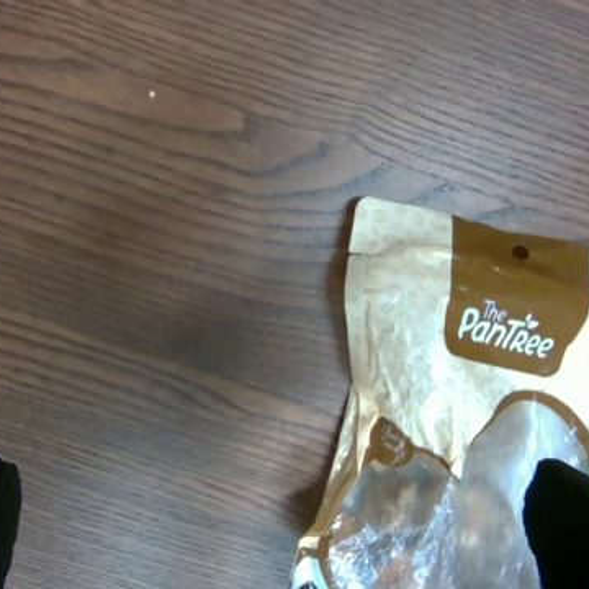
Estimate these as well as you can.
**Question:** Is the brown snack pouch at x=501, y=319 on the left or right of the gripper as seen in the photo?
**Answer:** Right.

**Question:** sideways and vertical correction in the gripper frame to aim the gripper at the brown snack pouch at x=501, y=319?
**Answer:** 10.2 centimetres right; 3.7 centimetres down.

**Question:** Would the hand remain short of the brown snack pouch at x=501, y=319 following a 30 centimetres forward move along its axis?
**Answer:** No.

